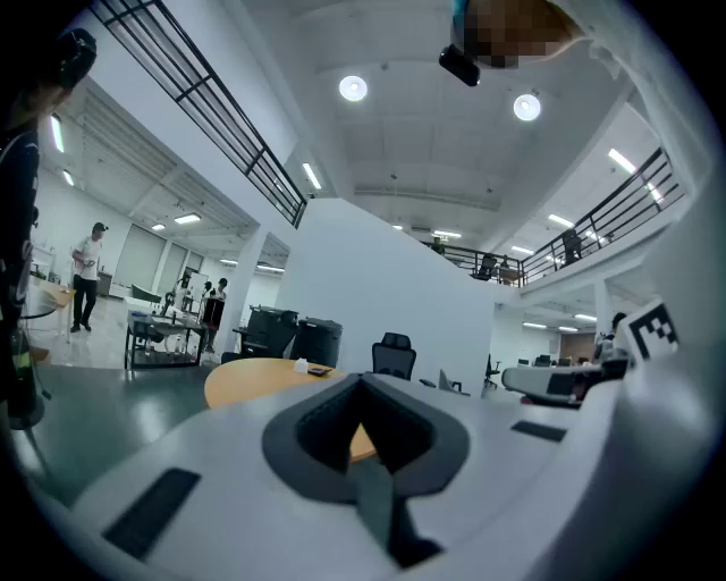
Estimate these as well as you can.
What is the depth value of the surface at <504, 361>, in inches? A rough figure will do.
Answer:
Close to 185 in.
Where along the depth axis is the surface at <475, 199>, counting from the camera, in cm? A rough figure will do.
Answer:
Roughly 500 cm.
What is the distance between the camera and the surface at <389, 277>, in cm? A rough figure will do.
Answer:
Estimated at 278 cm.
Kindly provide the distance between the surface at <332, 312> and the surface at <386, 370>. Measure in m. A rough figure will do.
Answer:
approx 1.38 m
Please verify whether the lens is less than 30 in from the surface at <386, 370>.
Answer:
nope
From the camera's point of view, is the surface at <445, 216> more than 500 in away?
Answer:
nope
